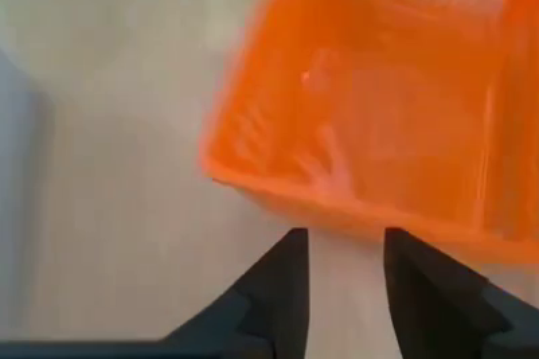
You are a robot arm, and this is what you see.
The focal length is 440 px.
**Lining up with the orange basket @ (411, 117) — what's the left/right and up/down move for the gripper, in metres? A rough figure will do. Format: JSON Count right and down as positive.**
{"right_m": 0.04, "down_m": -0.01}

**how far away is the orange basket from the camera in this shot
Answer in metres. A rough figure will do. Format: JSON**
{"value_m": 0.21}

